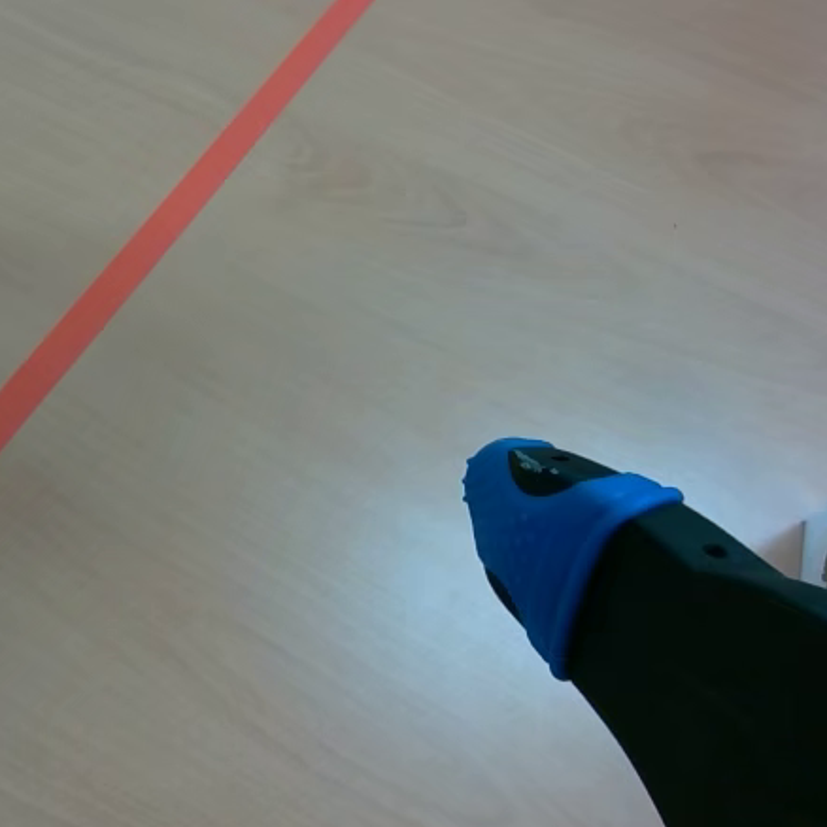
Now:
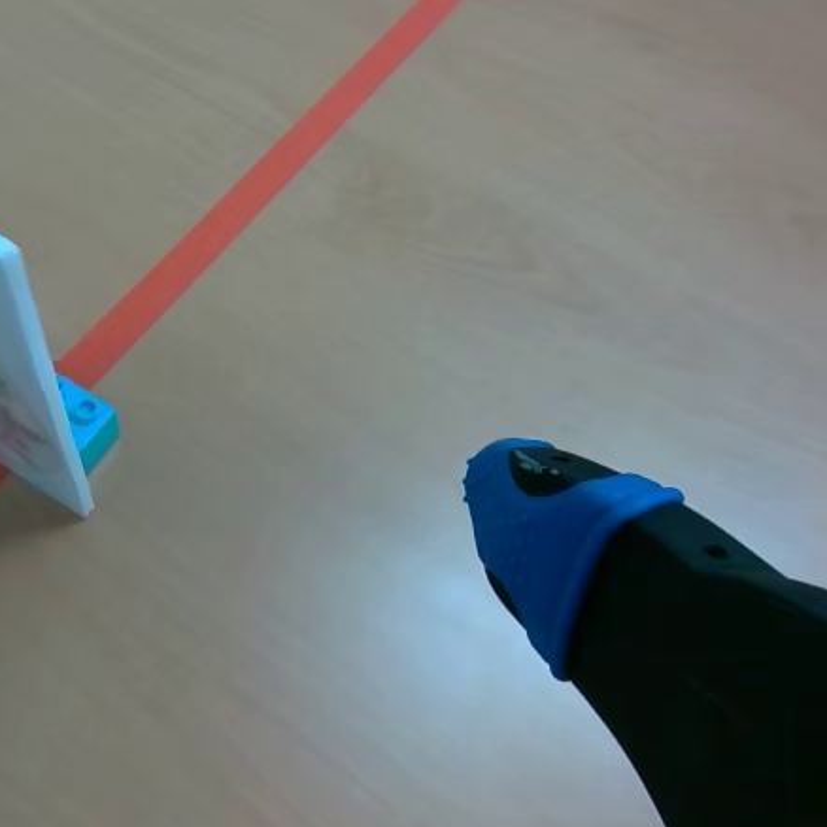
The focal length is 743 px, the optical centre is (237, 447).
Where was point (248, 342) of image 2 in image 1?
[211, 312]
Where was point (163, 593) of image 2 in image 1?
[152, 541]
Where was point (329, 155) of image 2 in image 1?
[273, 137]
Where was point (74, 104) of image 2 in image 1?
[34, 111]
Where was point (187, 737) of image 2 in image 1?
[184, 664]
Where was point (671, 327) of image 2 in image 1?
[596, 265]
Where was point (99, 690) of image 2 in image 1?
[101, 631]
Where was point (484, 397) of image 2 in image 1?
[430, 342]
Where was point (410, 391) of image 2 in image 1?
[363, 343]
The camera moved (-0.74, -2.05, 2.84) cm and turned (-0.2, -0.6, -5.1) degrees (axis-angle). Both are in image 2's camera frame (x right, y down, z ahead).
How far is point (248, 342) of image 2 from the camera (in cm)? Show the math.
In image 1: (211, 312)
Lens distortion: small
Corrected for the turn = (211, 312) rotated by (0.2, 0.6, 5.1) degrees = (231, 308)
Shift in y = 308 − 342 = -34 px
Pixels from centre = 308 − 447 = -139 px
Depth = (focal length × move down − pixels from centre × move ahead) ÷ shift = (743 × (-2.05) − (-139) × 2.84) ÷ (-34) = (-1523.15 − (-394.76)) ÷ (-34) = -1128.39 ÷ (-34) = 33.2 cm
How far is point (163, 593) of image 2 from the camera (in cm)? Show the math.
In image 1: (152, 541)
Lens distortion: small
Corrected for the turn = (152, 541) rotated by (0.2, 0.6, 5.1) degrees = (152, 531)
Shift in y = 531 − 593 = -62 px
Pixels from centre = 531 − 447 = 84 px
Depth = (focal length × move down − pixels from centre × move ahead) ÷ shift = (743 × (-2.05) − 84 × 2.84) ÷ (-62) = (-1523.15 − 238.56) ÷ (-62) = -1761.71 ÷ (-62) = 28.4 cm
